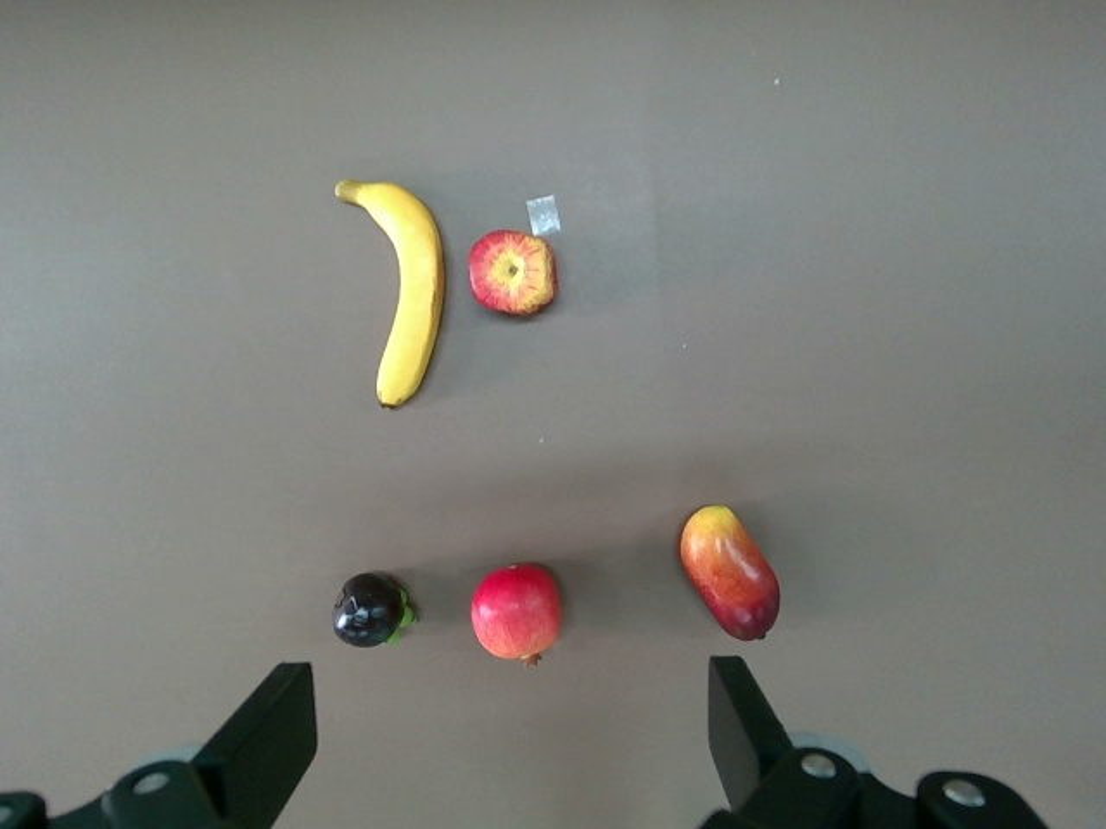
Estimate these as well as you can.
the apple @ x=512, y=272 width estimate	6.4 centimetres
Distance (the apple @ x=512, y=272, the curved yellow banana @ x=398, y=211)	10.9 centimetres
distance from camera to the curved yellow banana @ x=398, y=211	53.5 centimetres
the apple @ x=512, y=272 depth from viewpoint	51.3 centimetres
